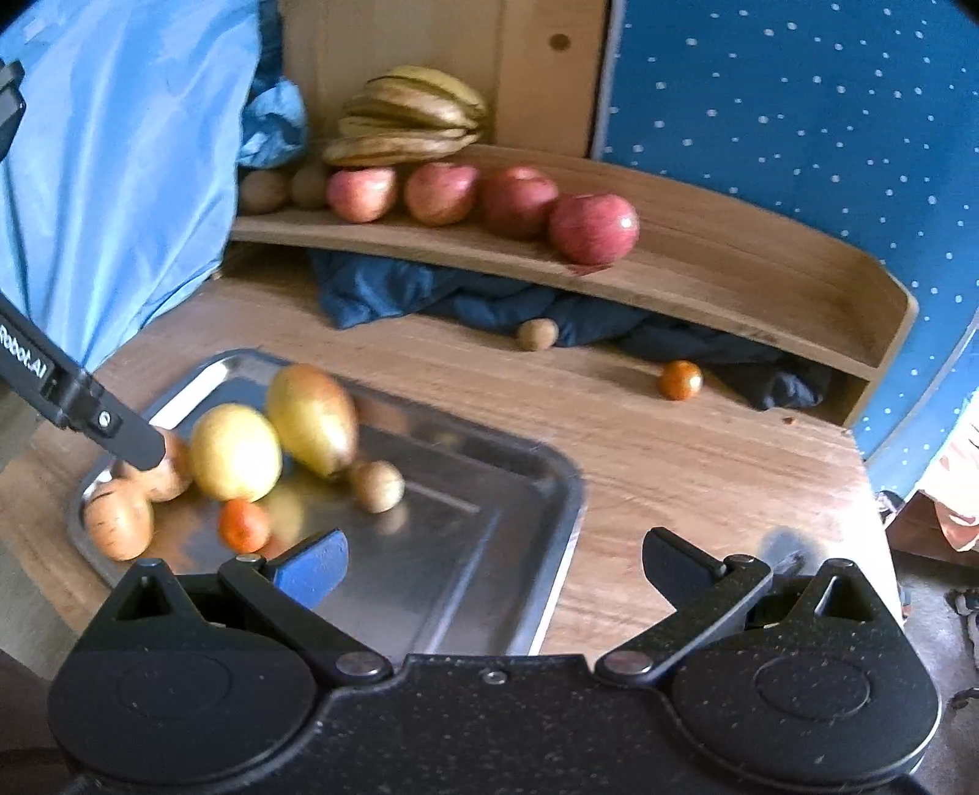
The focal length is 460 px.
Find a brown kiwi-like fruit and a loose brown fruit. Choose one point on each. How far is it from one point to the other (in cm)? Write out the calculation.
Brown kiwi-like fruit: at (380, 487), depth ≈ 24.1 cm
Loose brown fruit: at (537, 335), depth ≈ 35.8 cm
Gap in the image plane ≈ 14.1 cm
Depth gap = 35.8 - 24.1 = 11.7 cm
Distance = √(gap in the image plane² + depth gap²) = √(14.1² + 11.7²) = 18.3 cm
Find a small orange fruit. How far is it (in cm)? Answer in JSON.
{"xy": [243, 525], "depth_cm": 21.0}
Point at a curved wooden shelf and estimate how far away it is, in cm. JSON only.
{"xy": [735, 276], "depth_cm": 36.6}
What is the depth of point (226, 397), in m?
0.309
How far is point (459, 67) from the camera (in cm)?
34.0
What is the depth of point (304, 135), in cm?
37.5
